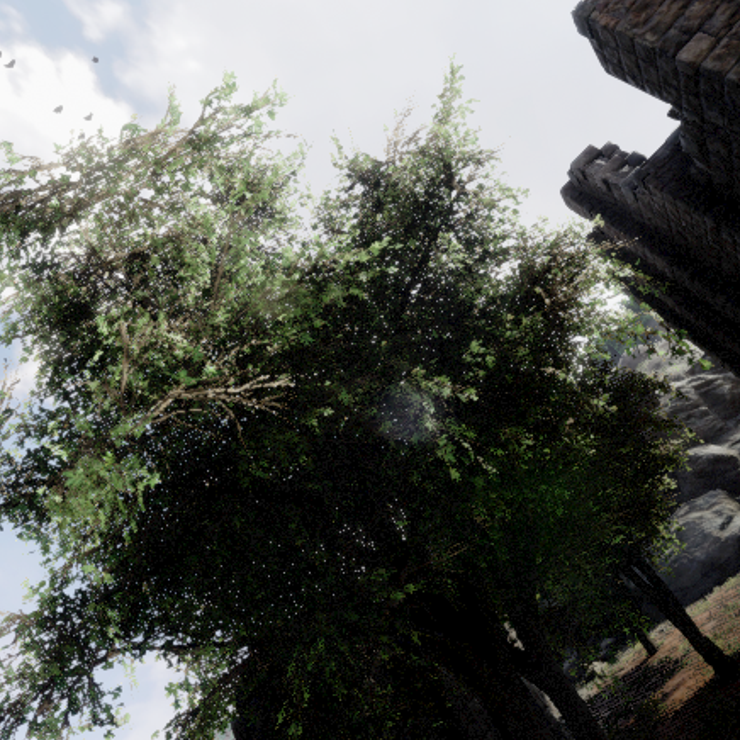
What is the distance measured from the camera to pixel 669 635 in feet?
81.2

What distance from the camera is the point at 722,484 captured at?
31.5m

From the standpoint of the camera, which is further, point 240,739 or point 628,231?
point 628,231

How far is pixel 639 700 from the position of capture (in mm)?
19489

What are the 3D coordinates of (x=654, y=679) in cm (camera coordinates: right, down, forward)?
(989, 1086, 2052)

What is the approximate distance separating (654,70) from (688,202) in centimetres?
444

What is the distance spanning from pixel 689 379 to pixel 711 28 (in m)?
35.3

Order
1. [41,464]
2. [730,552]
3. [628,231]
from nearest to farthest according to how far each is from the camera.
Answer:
1. [41,464]
2. [628,231]
3. [730,552]

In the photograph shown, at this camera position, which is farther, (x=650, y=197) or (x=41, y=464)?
(x=650, y=197)

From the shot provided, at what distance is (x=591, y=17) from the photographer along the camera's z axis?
762 centimetres

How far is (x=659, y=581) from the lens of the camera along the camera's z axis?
18155mm

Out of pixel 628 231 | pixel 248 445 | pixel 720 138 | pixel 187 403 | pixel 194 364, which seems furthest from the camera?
pixel 628 231

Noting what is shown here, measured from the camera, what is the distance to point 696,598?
27951 millimetres

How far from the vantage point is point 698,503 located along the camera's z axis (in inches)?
1213

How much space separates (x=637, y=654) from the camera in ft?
83.9

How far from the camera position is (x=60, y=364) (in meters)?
5.66

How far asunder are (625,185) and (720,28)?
797 centimetres

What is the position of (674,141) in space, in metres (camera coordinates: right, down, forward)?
(6.23, -4.77, 11.55)

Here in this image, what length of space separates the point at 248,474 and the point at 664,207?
11557mm

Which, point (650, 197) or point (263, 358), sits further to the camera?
point (650, 197)

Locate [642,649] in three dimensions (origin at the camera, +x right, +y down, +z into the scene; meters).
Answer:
(11.96, 12.35, 25.80)

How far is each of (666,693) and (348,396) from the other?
18789 mm

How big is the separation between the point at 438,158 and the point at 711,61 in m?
3.34
